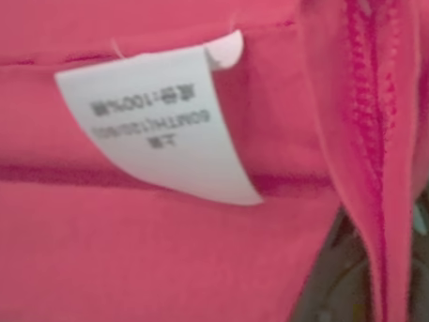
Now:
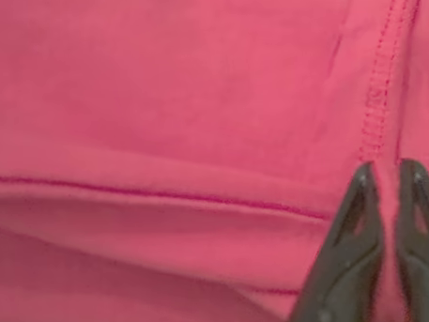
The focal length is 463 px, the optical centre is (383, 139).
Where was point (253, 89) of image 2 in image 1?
out of view
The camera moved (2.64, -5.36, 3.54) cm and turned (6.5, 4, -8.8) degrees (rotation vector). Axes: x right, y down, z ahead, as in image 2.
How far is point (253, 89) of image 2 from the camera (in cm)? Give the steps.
Same point in image 1: out of view, so can't triangulate
Depth: about 12.1 cm
